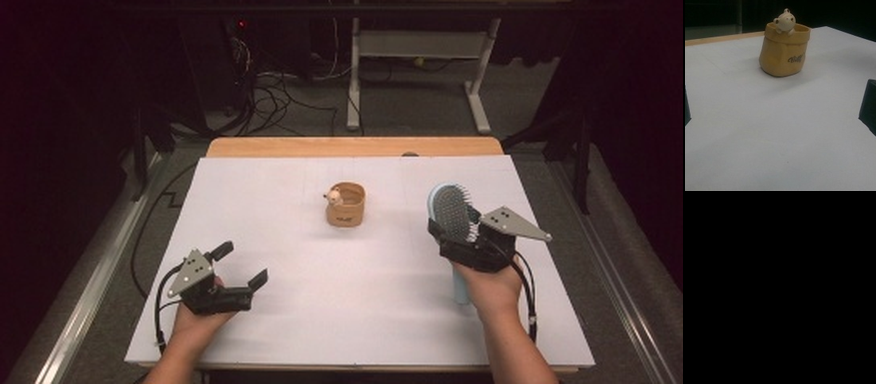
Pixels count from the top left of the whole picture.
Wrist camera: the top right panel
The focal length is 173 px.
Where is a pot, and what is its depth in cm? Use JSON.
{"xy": [784, 52], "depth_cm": 27.6}
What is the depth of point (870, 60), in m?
0.422
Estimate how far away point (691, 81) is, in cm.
26.6
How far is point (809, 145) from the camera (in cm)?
18.5
